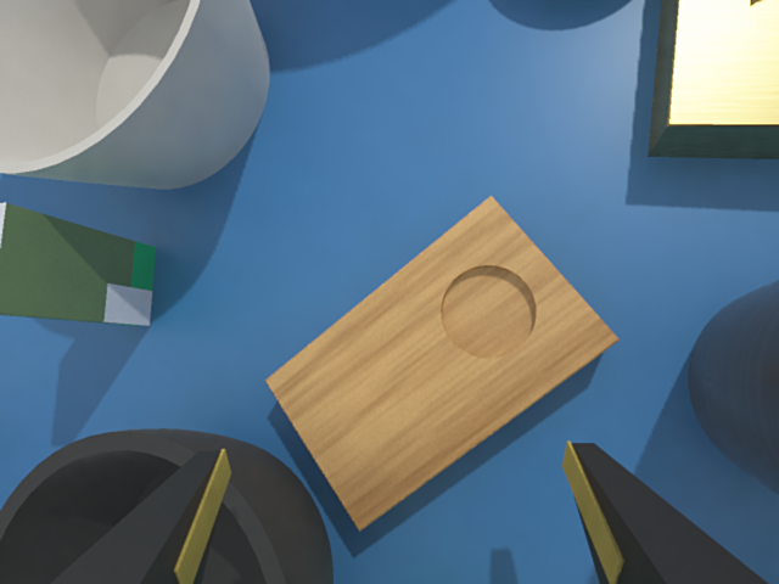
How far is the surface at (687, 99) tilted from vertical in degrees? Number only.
90
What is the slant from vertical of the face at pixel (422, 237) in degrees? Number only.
90
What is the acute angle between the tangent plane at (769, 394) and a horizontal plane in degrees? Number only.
89
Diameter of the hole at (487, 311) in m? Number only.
0.027
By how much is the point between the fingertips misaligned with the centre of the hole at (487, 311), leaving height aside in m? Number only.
0.038
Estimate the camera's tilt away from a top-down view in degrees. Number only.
17
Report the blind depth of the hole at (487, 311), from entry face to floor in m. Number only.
0.003
